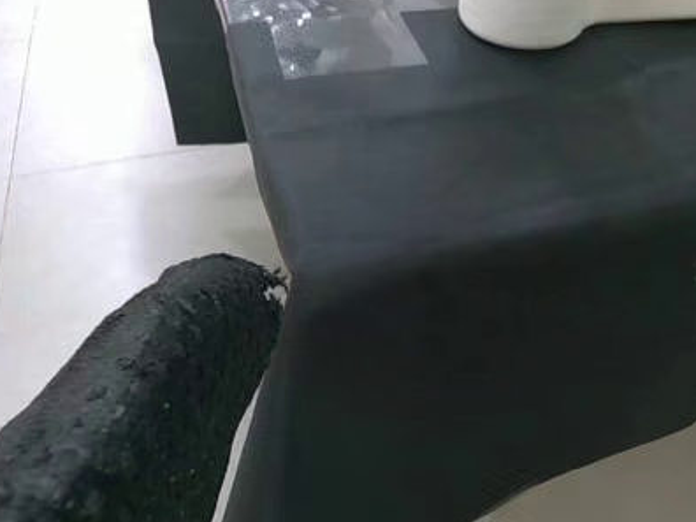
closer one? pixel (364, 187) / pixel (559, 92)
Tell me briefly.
Pixel (364, 187) is the nearer one.

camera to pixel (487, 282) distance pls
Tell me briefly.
Looks like 192 mm.

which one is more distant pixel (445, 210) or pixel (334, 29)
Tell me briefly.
Pixel (334, 29) is further.

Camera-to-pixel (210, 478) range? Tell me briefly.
Around 84 mm.

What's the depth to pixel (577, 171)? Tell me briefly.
I'd say 212 mm.

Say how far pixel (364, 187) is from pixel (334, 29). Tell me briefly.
I'd say 99 mm.

